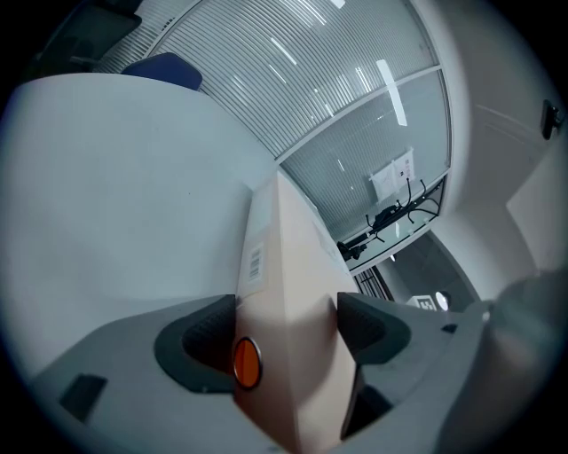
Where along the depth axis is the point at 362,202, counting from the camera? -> about 1072 mm
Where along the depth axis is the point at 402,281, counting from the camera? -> about 3559 mm
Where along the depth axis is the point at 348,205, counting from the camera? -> about 1078 mm
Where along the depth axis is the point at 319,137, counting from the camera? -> about 717 mm
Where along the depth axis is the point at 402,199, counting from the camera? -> about 1078 mm
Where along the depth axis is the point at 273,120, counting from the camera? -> about 617 mm
